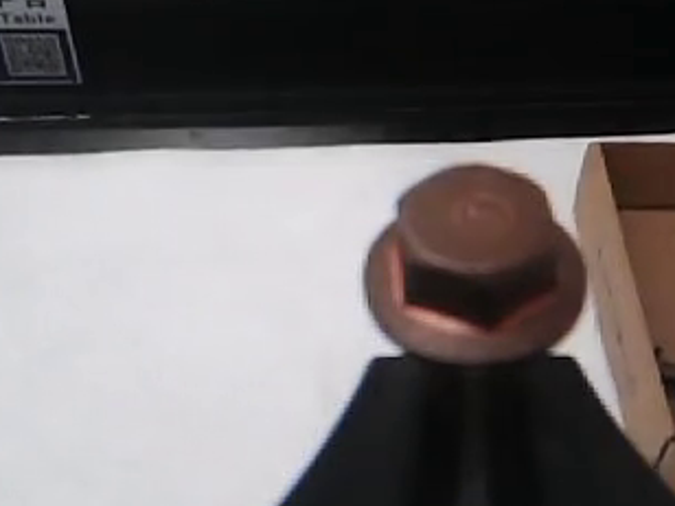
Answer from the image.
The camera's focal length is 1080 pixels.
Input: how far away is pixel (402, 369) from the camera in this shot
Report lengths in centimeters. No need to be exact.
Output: 11 centimeters
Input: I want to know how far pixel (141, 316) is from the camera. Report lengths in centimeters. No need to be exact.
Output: 49 centimeters
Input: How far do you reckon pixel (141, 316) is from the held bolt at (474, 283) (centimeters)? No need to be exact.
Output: 41 centimeters
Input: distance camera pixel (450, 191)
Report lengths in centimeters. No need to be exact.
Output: 10 centimeters
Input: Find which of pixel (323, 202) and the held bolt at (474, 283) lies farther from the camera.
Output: Pixel (323, 202)
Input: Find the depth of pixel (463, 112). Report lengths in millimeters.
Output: 589 millimeters
